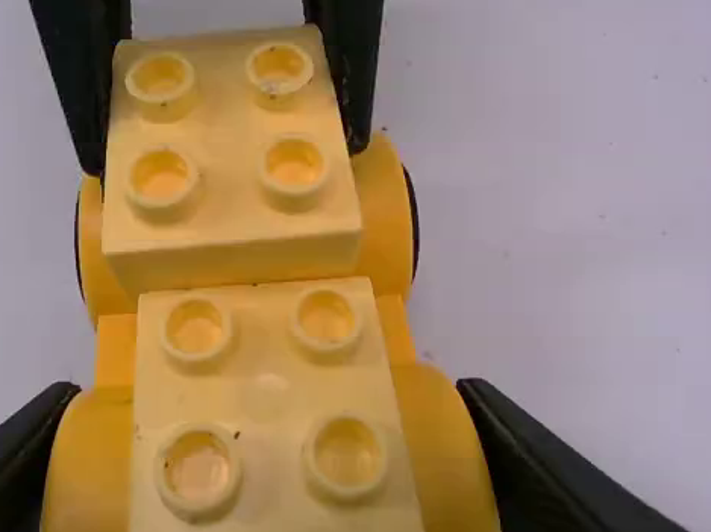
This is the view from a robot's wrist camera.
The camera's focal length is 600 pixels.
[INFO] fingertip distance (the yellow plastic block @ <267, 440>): 2.7 centimetres
